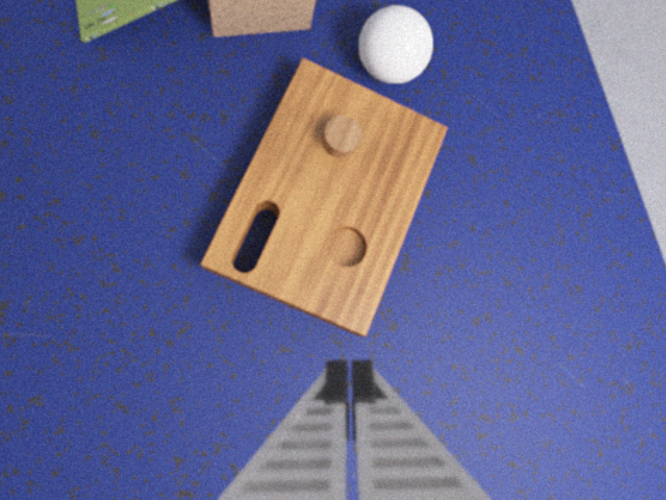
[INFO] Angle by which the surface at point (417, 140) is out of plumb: 90 degrees
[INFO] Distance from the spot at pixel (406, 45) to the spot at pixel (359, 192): 4.4 in
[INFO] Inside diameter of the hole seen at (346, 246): 1.2 in
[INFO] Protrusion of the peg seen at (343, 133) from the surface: 0.6 in
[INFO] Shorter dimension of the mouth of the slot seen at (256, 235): 0.7 in
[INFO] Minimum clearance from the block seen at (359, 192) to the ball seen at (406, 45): 0.6 in
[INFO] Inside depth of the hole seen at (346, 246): 0.4 in
